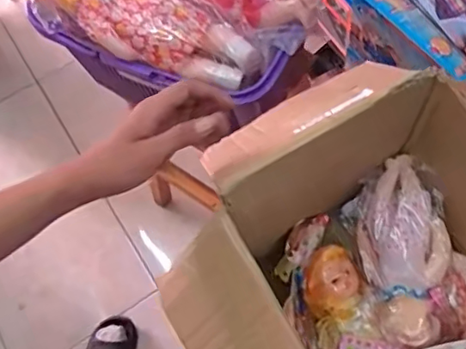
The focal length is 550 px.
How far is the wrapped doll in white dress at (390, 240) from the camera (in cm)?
74.5
